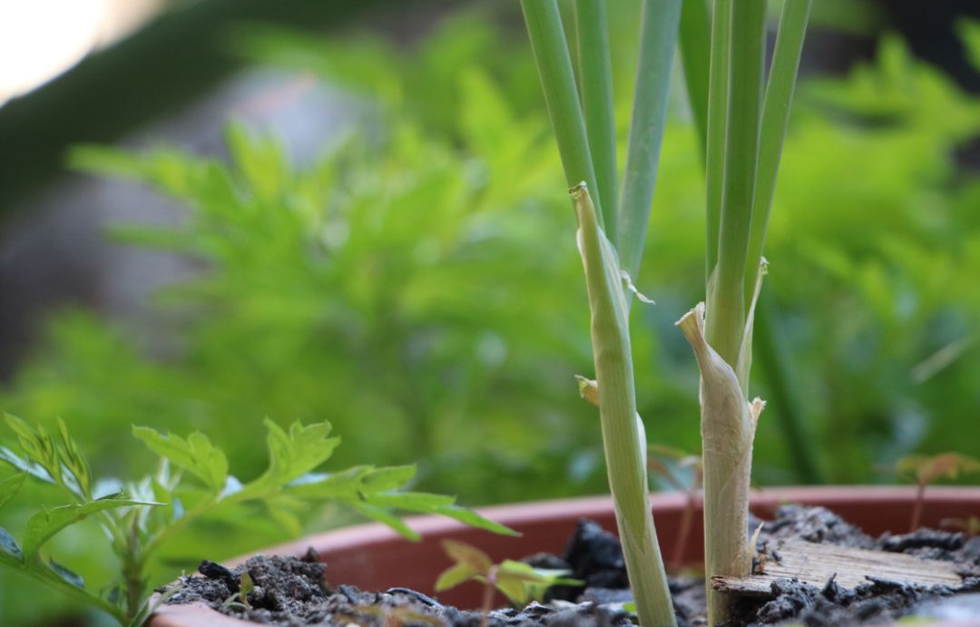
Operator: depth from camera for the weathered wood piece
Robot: 0.343 m
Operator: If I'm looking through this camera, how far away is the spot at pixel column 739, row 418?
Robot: 0.319 m
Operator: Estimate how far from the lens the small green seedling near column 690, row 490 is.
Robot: 0.413 m
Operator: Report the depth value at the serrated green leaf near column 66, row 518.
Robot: 0.322 m
